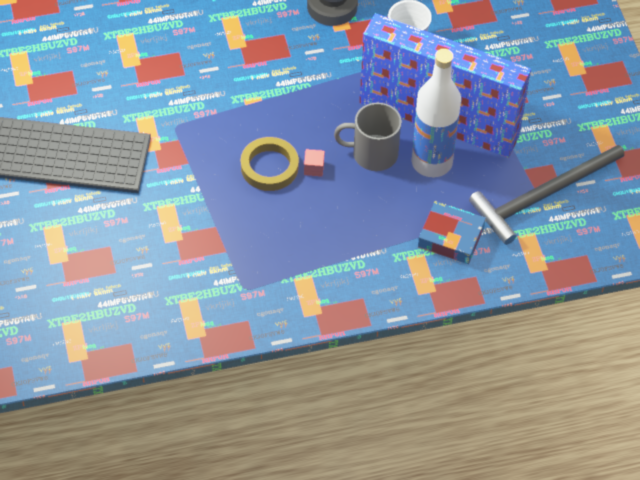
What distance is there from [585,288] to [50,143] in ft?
3.30

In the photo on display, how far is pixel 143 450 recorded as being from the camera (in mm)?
3848

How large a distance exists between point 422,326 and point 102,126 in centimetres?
71.8

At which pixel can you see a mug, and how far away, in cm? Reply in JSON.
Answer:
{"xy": [374, 136], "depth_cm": 352.6}

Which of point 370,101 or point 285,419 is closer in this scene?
point 370,101

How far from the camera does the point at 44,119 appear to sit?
353.8 cm

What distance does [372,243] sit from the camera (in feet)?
11.14

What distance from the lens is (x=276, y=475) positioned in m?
3.82

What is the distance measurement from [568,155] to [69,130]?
0.92 metres

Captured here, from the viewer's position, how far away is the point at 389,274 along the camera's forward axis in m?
3.36

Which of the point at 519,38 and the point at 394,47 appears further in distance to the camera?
the point at 519,38

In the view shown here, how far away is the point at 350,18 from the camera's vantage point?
3.68m

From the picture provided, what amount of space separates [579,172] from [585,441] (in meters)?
0.68

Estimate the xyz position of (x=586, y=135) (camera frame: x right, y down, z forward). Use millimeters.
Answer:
(496, -194, 3543)

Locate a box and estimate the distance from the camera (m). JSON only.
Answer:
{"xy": [451, 232], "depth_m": 3.373}

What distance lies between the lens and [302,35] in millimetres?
3665

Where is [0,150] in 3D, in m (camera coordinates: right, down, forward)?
(-0.583, -0.163, 3.475)

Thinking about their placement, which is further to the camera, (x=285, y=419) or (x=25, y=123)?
(x=285, y=419)

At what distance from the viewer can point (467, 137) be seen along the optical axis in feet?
11.53
